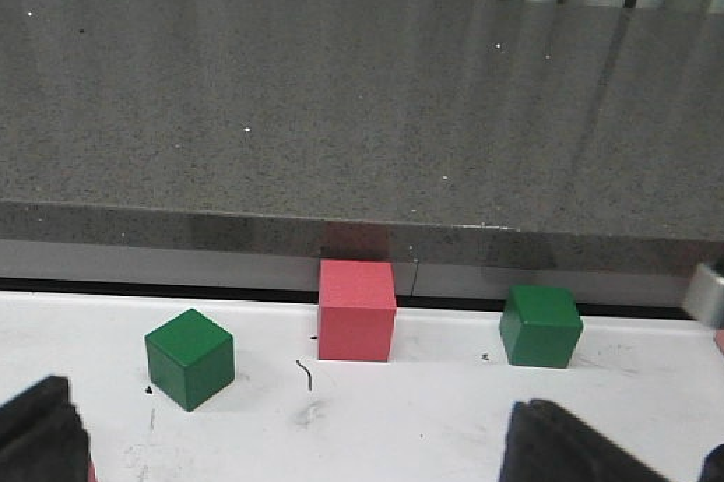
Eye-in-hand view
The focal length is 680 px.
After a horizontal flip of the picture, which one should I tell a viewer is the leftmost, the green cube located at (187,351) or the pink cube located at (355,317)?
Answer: The pink cube.
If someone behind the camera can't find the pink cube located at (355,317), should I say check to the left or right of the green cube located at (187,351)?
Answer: Right.
